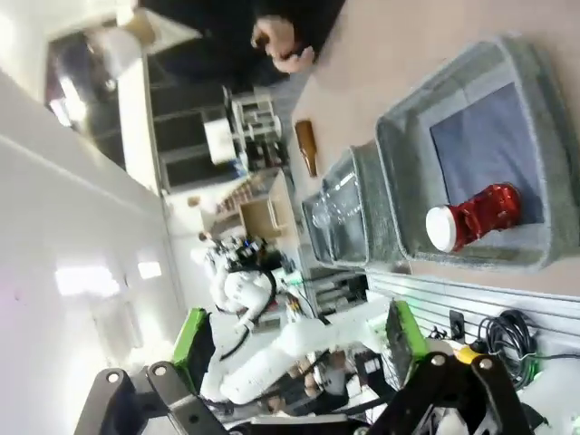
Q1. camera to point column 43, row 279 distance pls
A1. 187.7 cm.

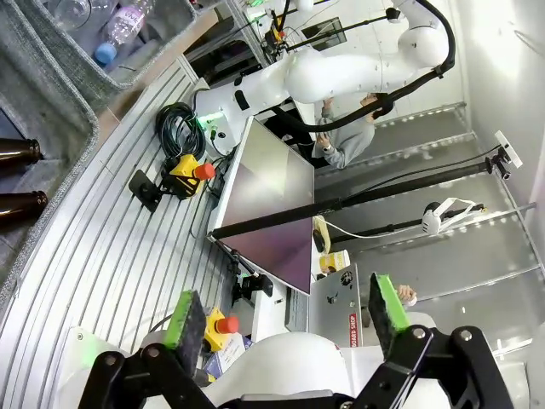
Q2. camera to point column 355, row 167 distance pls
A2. 341.6 cm.

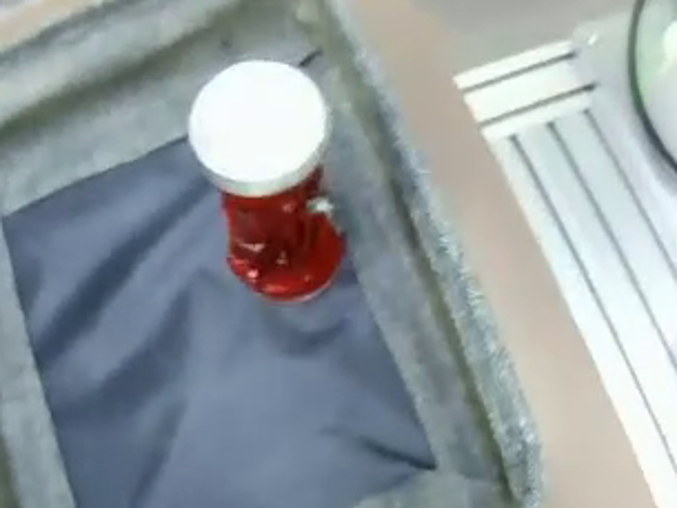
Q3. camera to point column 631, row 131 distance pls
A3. 54.5 cm.

